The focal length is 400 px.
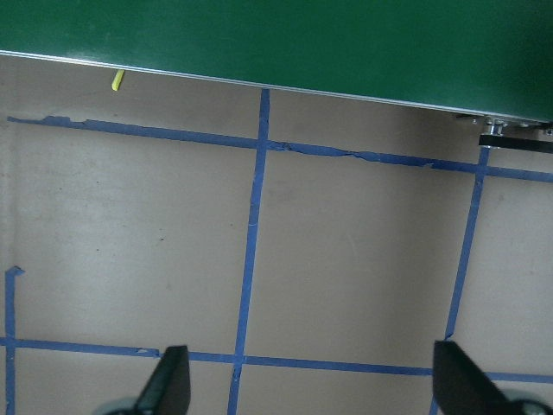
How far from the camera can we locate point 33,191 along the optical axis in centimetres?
40.7

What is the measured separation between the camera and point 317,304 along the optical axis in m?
0.449

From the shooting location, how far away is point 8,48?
0.314 meters

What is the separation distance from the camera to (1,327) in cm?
43.1

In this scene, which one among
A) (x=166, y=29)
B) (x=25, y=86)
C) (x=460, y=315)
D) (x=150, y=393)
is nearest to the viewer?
(x=150, y=393)

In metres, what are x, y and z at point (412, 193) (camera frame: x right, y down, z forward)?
(0.144, -0.015, 0.434)

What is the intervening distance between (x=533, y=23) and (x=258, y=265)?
0.345 metres

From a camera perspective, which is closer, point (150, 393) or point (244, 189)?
point (150, 393)

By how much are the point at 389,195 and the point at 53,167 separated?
0.350 meters

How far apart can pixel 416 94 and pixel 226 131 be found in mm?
185

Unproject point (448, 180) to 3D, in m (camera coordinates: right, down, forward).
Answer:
(0.183, -0.029, 0.434)

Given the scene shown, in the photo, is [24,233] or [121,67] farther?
[24,233]

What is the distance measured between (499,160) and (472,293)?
0.153m

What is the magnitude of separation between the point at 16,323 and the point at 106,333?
9.6 centimetres

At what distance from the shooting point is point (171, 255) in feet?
1.405

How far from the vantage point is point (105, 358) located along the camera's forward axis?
444 millimetres

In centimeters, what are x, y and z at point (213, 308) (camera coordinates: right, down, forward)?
(-7.3, 11.2, 44.2)

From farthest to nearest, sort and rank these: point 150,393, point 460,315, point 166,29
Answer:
point 460,315, point 166,29, point 150,393

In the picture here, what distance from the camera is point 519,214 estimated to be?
0.446 meters

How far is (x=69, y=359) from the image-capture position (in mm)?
442

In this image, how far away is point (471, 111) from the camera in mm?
355

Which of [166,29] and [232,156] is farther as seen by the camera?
[232,156]

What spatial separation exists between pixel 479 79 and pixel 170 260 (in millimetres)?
347
